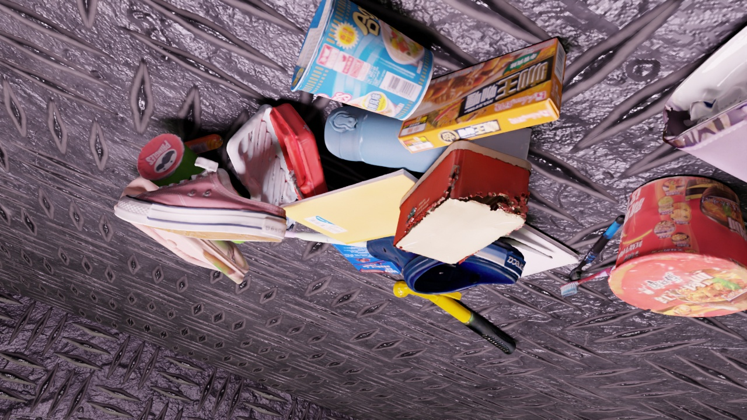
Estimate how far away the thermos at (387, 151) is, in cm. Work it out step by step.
Opposite edges: (324, 131), (527, 157)
Real span parallel to the image plane ≈ 22.3 cm
Span in the image = sqrt((527 - 324)^2 + (157 - 131)^2) = 205 px
Focal length ≈ 540 px
Distance = focal length * real span / span in the image = 540 * 22.3 / 205 = 58.7 cm
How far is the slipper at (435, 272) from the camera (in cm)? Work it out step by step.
Opposite edges: (371, 254), (525, 261)
Real span parallel to the image plane ≈ 21.4 cm
Span in the image = sqrt((525 - 371)^2 + (261 - 254)^2) = 154 px
Distance = focal length * real span / span in the image = 540 * 21.4 / 154 = 75.0 cm
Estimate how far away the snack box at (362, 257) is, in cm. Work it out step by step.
Opposite edges: (333, 245), (400, 273)
Real span parallel to the image plane ≈ 12.0 cm
Span in the image = sqrt((400 - 333)^2 + (273 - 245)^2) = 73 px
Distance = focal length * real span / span in the image = 540 * 12.0 / 73 = 88.8 cm
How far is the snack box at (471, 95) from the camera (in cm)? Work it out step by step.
Opposite edges: (400, 130), (563, 76)
Real span parallel to the image plane ≈ 16.0 cm
Span in the image = sqrt((563 - 400)^2 + (130 - 76)^2) = 172 px
Distance = focal length * real span / span in the image = 540 * 16.0 / 172 = 50.2 cm
